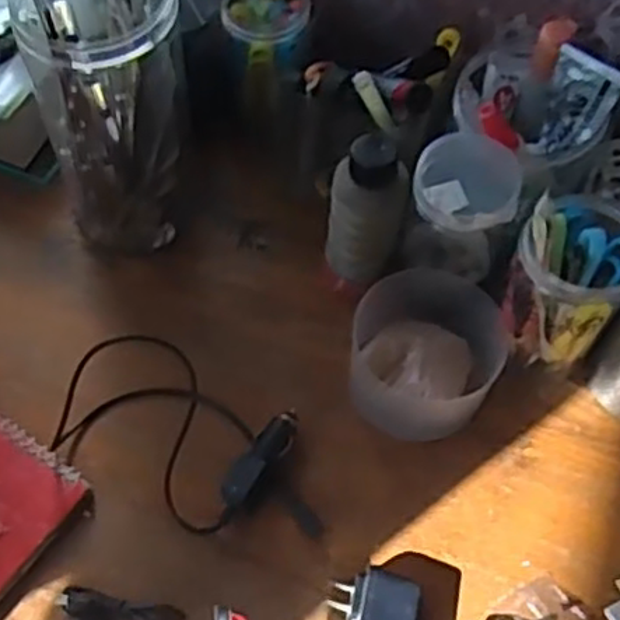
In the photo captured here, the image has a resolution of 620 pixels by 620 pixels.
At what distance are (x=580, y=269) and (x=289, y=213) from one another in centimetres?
22.2

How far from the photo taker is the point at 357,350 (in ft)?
1.892

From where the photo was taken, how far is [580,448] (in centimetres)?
59.0

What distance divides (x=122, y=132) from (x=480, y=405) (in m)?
0.298

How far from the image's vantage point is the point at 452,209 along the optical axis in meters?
0.549

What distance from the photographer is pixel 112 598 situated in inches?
20.26

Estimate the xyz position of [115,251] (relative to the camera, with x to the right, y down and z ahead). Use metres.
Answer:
(-0.148, -0.044, 0.668)

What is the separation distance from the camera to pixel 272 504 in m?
0.559

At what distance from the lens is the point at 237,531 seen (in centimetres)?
54.6

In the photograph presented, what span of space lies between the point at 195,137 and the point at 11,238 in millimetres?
160

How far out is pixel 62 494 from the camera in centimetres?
53.7

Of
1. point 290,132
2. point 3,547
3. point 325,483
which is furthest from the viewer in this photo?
point 290,132

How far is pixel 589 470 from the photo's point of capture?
1.906 ft

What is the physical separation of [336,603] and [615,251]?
0.886 feet

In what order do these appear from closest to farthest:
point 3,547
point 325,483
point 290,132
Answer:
point 3,547 < point 325,483 < point 290,132

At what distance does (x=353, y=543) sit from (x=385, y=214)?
0.698 ft

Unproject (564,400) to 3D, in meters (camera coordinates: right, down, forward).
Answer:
(0.172, 0.062, 0.608)

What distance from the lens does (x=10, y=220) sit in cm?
68.0

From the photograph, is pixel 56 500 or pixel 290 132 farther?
pixel 290 132

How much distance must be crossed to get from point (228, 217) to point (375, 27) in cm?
17.3

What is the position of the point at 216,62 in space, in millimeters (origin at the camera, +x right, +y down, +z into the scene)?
(-68, -178, 652)

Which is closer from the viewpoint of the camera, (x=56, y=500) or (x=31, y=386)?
(x=56, y=500)

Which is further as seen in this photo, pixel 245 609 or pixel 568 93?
pixel 568 93
